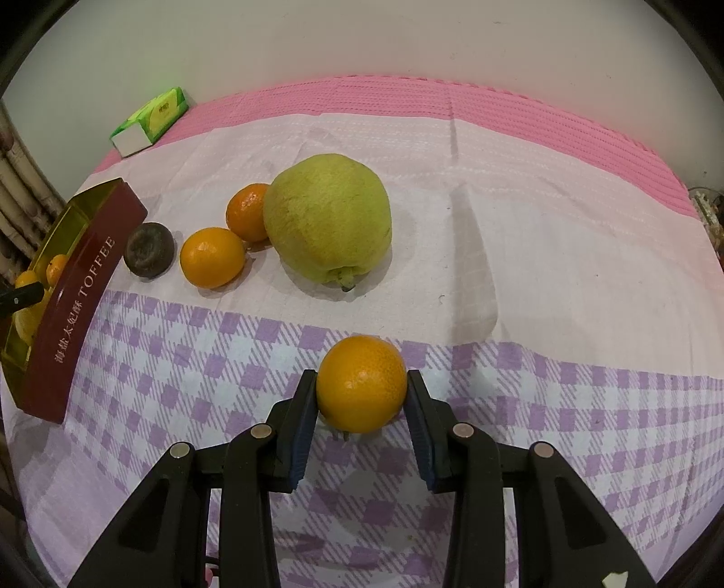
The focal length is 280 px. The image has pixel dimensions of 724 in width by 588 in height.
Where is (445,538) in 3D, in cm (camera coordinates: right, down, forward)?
(3.9, 10.5, 9.0)

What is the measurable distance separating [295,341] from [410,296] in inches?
2.55

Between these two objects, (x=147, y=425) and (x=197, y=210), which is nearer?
(x=147, y=425)

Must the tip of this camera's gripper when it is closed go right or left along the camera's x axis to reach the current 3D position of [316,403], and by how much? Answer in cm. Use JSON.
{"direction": "left", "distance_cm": 1.9}

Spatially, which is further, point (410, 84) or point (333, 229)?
point (410, 84)

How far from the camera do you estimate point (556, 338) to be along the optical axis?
5.08 inches

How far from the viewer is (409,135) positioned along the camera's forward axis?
0.725ft

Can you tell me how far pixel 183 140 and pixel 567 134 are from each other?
0.515 metres

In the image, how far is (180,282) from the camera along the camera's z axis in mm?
164

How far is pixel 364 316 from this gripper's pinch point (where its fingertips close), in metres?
0.035

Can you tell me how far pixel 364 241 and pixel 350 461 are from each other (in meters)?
0.099

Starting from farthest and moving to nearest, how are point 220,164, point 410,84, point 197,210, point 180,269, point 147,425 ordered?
point 410,84, point 220,164, point 197,210, point 180,269, point 147,425

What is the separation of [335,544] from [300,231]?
144mm

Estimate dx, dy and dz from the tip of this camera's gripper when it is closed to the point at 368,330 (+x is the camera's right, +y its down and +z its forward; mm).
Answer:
(3, -25, 11)

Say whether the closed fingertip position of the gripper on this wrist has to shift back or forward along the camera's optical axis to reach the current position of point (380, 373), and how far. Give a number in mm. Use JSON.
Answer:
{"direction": "back", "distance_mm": 28}

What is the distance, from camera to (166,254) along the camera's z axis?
16.6cm

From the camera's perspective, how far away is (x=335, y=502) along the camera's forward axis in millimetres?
104

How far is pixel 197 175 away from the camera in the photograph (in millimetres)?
224

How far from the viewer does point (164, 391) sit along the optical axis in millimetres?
130

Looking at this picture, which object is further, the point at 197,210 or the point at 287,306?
the point at 197,210

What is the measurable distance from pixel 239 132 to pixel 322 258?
0.262 m

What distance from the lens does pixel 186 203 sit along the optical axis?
204 mm

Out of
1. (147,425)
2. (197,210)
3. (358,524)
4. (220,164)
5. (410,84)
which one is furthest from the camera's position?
(410,84)

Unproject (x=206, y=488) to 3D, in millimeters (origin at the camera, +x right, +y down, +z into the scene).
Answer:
(-47, 55, 62)

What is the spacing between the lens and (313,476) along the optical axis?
0.110 m

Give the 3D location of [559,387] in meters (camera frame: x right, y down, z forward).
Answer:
(0.107, 0.042, 0.117)

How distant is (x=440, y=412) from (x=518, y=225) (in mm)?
144
